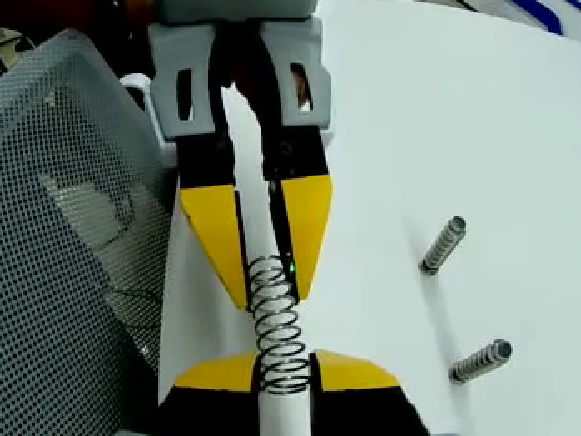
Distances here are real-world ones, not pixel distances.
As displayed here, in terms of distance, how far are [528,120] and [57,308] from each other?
0.548m

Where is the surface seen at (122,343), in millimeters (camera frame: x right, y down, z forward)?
(-115, 89, 214)

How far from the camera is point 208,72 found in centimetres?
14.0

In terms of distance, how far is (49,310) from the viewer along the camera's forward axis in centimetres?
17.0

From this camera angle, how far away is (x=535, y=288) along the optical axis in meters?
0.243

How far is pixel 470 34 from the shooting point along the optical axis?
0.561 metres

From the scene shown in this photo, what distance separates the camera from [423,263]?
0.833 ft

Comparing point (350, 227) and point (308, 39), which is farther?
point (350, 227)

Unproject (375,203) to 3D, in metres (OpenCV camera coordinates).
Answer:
(0.072, -0.011, 0.292)

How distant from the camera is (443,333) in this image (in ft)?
0.735

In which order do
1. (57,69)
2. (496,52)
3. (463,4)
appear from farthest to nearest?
(463,4), (496,52), (57,69)

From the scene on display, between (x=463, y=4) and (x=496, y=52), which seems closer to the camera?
(x=496, y=52)

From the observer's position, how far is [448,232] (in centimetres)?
21.5

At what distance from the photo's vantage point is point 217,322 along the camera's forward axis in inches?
8.87

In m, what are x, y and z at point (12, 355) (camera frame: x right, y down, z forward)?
(-0.149, 0.078, 0.135)

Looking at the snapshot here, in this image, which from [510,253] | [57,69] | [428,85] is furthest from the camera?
[428,85]

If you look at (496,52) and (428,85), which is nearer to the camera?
(428,85)

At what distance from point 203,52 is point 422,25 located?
57.9cm

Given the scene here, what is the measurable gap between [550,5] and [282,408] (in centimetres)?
303.7

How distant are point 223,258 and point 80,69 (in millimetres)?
203

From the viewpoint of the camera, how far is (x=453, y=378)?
0.667 ft

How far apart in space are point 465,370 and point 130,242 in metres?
0.254

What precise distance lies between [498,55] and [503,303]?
50.1cm
